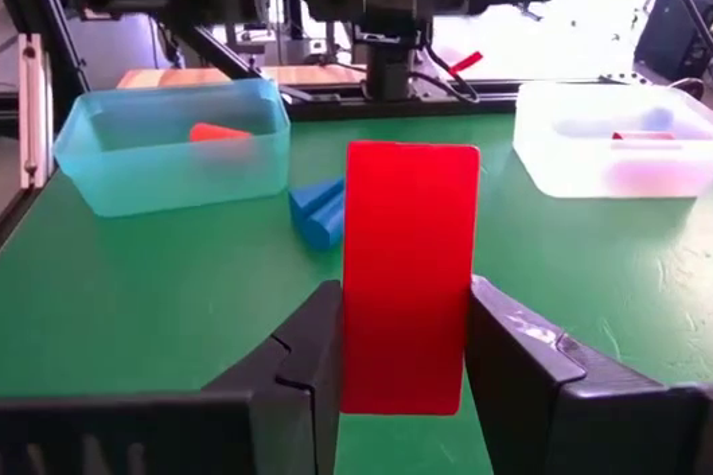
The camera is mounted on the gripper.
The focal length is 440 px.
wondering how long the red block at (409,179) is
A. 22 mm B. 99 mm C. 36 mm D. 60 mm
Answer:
D
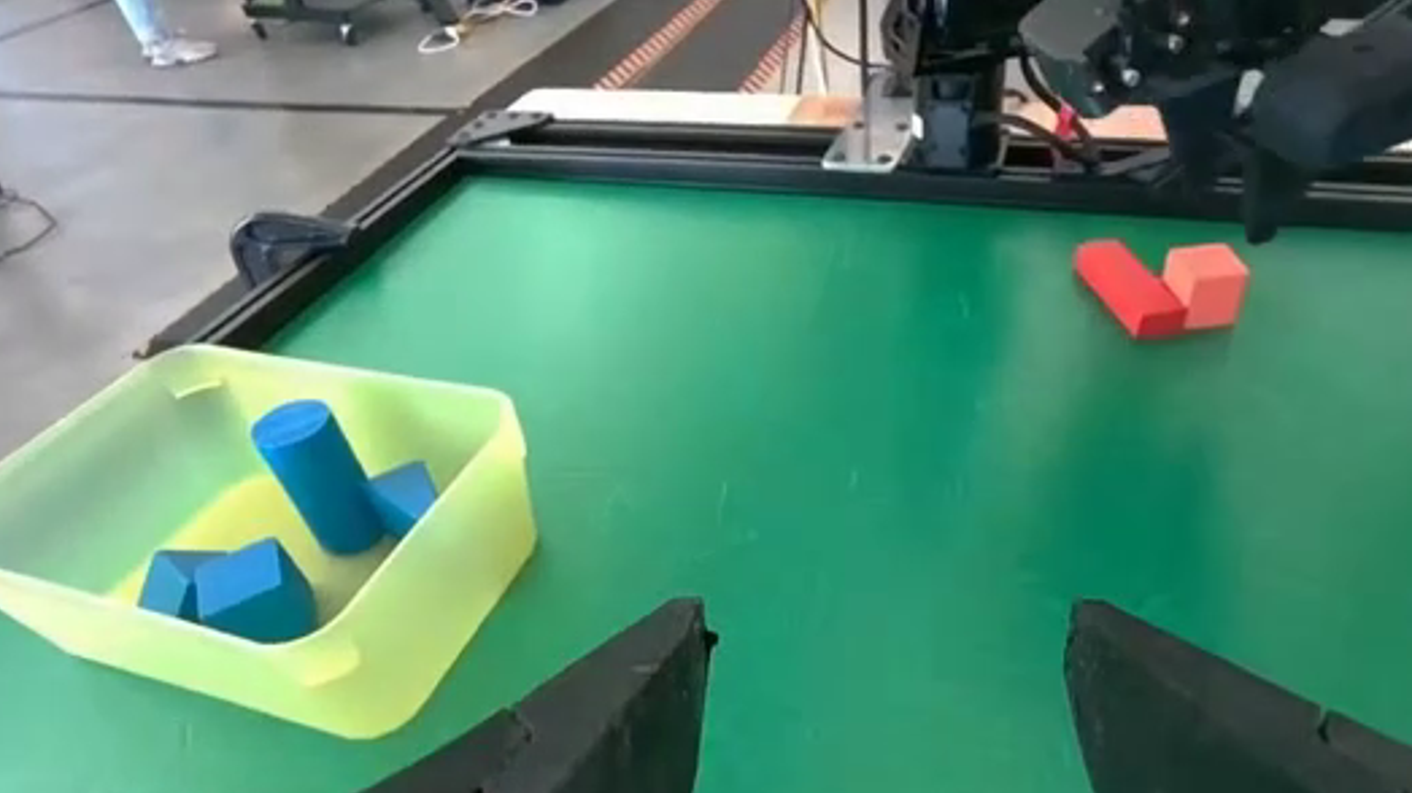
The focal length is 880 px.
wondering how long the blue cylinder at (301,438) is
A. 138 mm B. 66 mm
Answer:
B
